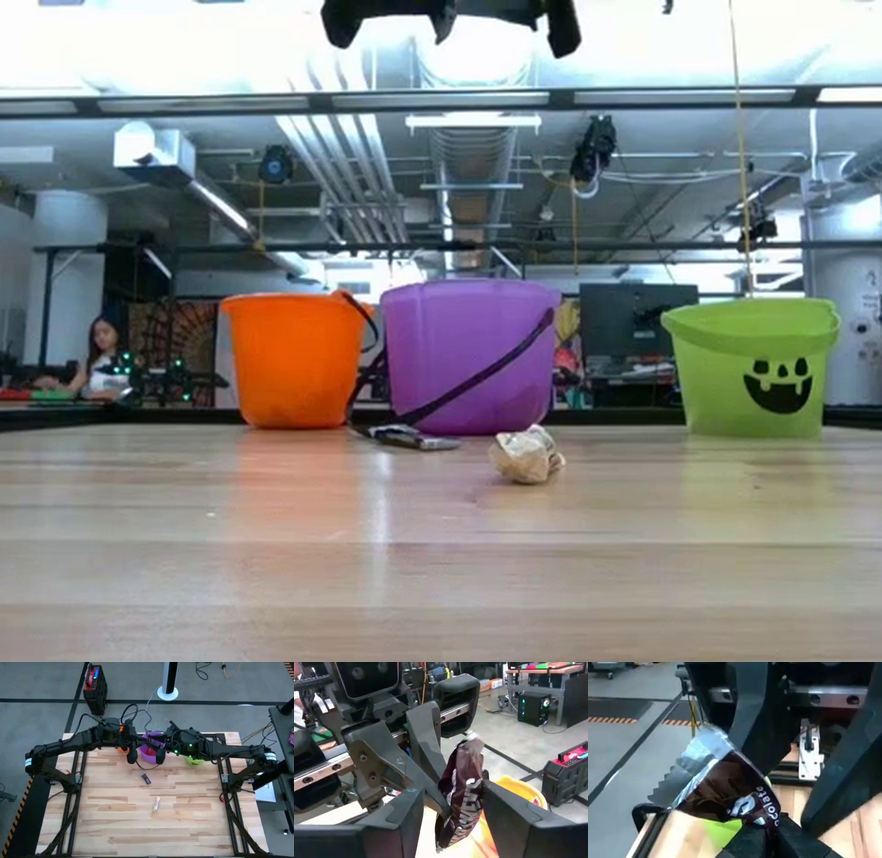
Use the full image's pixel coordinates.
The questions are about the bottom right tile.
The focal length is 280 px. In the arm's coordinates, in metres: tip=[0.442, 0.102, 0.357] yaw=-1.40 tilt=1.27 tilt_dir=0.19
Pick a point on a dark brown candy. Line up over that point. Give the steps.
Dark brown candy: pixel (724, 788)
Going straight down, the gripper lands at: (769, 826)
Error right in the picture: about -0.015 m
Error up in the picture: about -0.008 m (measured parallel to the ground, though from here the point appears above the landing spot)
Picture right, in the arm's axes = (cos(yaw), sin(yaw)) = (cos(-1.40), sin(-1.40)) = (0.170, -0.985)
Picture up, in the arm's axes = (-sin(yaw), cos(yaw)) = (0.985, 0.170)
Move = error right * picture right + error up * picture up = -0.015 * (0.170, -0.985) + (-0.008) * (0.985, 0.170) = (-0.010, 0.013) m
New position = tip + move = (0.442, 0.102) + (-0.010, 0.013) = (0.432, 0.115) m
Distance to move = sqrt((-0.010)^2 + 0.013^2) = 0.016 m
Already lined up (within 0.02 m)? 0.016 < 0.02, so yes
